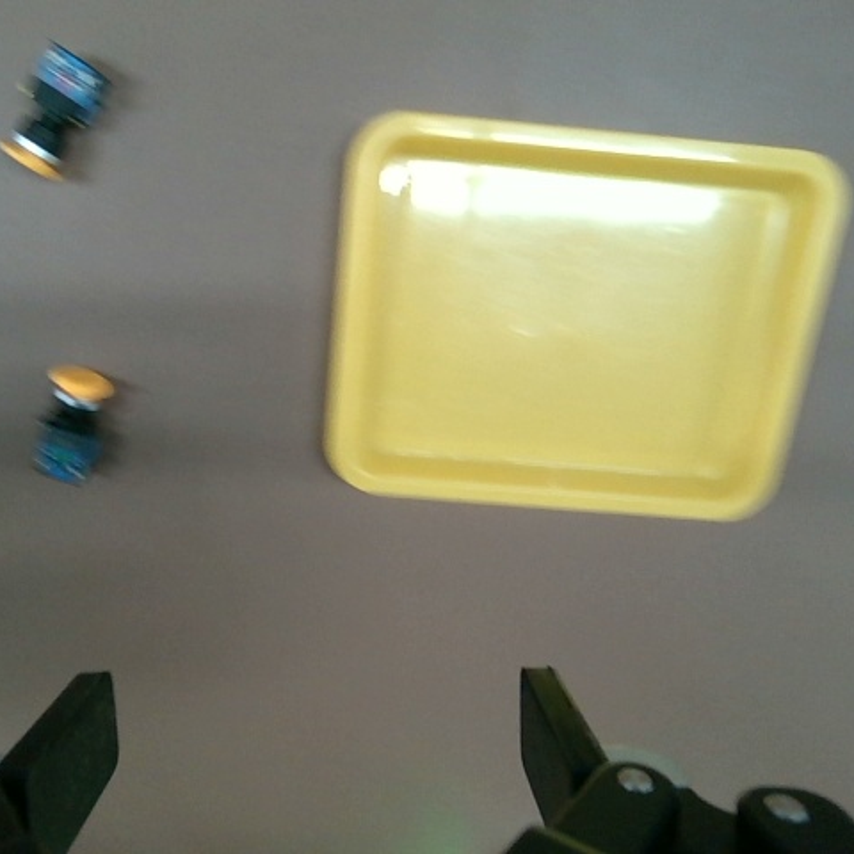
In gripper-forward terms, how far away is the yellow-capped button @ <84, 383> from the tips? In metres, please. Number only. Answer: 0.346
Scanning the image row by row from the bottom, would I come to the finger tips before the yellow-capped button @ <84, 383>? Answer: yes
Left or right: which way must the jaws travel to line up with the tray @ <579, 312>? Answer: right
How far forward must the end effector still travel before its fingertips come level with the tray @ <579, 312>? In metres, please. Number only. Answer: 0.351
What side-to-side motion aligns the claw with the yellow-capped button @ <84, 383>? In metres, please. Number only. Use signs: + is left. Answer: 0.189
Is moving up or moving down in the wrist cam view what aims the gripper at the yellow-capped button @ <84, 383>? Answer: up
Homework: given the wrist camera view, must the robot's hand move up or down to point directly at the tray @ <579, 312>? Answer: up
